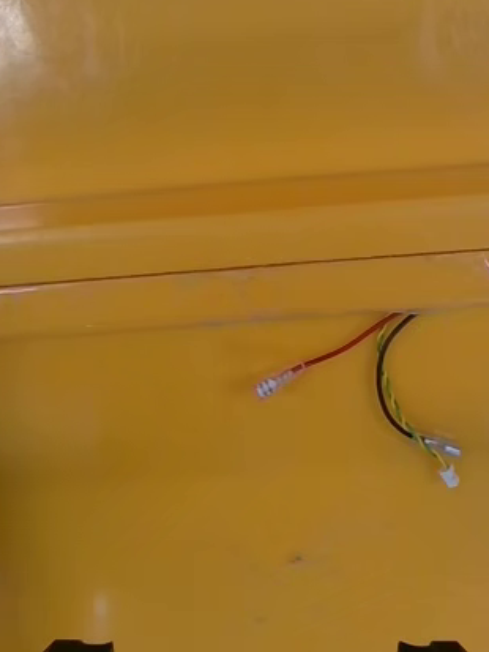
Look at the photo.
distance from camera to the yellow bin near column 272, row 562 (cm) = 28
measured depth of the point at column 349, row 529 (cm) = 27
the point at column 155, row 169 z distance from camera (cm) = 23
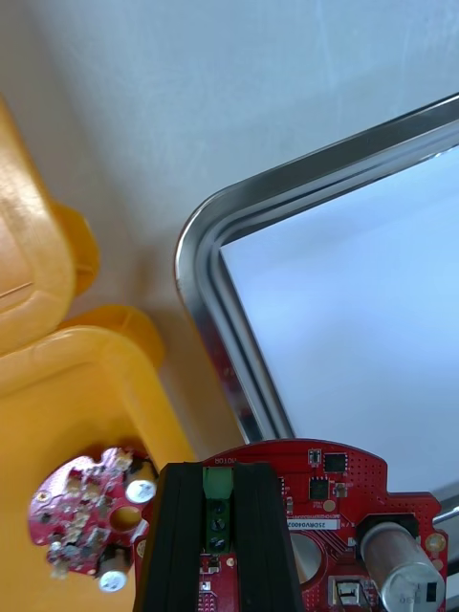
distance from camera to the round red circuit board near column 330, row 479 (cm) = 12
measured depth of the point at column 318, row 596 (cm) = 12
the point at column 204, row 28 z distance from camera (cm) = 18
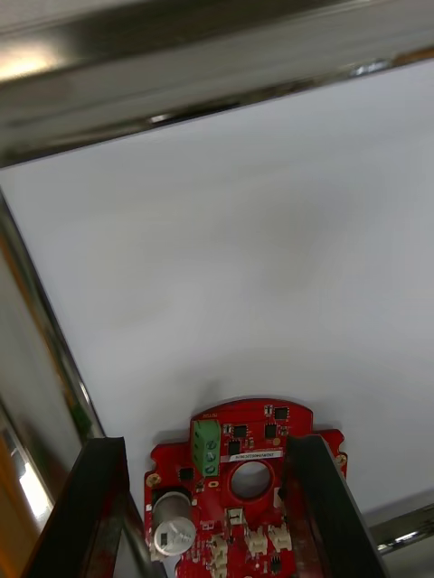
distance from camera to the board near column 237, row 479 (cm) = 15
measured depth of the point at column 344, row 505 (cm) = 8
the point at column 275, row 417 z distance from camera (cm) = 15
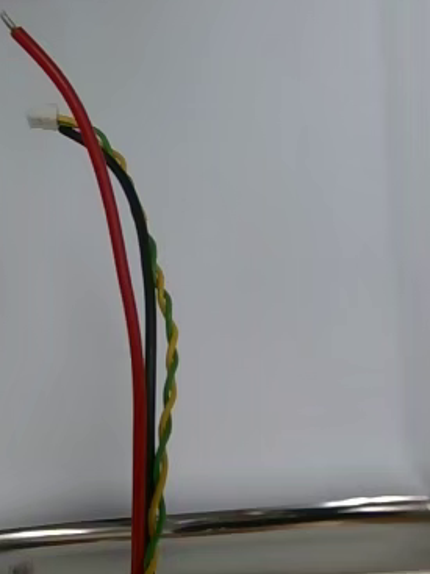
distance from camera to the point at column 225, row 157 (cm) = 22
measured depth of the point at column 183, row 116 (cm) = 22
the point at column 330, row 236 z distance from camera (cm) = 22
